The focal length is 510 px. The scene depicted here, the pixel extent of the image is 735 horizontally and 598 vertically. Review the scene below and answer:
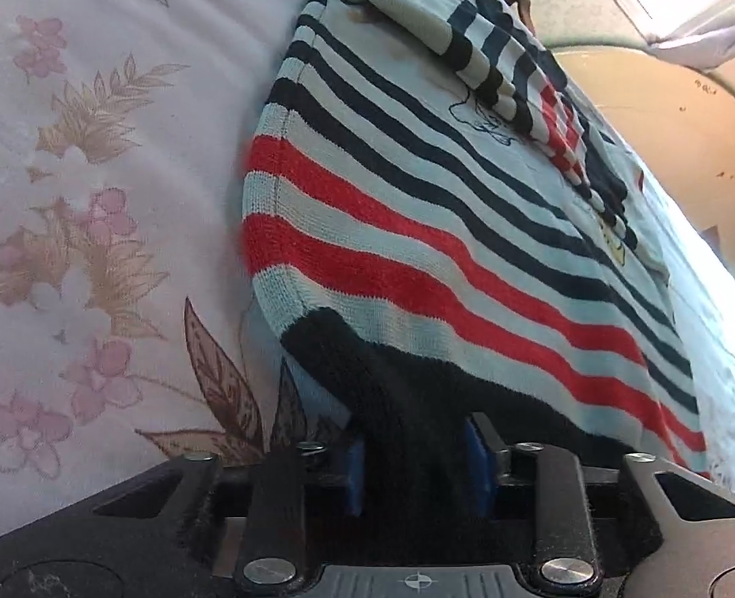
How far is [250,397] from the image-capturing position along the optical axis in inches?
4.87

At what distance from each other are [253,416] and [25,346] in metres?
0.06

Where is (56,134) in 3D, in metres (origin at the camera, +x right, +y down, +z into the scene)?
(-0.084, -0.043, 0.112)

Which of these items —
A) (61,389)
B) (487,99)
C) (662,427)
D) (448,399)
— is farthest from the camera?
(487,99)

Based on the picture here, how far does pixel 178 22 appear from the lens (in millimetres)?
161

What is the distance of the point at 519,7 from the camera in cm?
143.2

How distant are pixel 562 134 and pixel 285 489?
387 millimetres

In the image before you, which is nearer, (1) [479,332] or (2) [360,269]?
(2) [360,269]

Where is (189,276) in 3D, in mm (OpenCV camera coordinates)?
(-46, -6, 126)

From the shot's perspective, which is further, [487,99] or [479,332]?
[487,99]

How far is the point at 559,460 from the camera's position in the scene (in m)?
0.09

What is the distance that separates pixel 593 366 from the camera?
0.25 metres

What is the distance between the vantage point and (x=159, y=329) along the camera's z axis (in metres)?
0.11

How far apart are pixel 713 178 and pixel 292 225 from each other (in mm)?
2471

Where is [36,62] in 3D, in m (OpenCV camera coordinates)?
(-0.099, -0.068, 0.114)

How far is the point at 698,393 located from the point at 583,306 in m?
0.25

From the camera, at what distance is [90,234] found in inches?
4.35

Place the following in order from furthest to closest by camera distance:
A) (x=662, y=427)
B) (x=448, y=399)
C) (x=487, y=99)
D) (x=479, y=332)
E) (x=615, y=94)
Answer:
(x=615, y=94)
(x=487, y=99)
(x=662, y=427)
(x=479, y=332)
(x=448, y=399)

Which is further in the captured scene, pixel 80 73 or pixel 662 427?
pixel 662 427

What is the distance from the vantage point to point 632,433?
0.24 metres

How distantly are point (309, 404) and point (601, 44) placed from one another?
2.03 m

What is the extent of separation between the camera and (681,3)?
1.43 metres

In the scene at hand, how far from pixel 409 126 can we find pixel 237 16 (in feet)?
0.32
